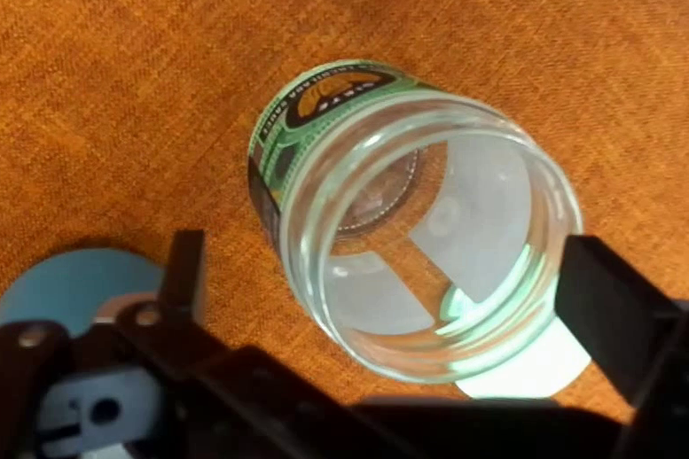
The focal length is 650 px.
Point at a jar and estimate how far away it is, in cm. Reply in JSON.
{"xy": [414, 201], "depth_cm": 28.8}
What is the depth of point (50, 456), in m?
0.100
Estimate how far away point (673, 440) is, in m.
0.079
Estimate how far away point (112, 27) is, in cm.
25.5
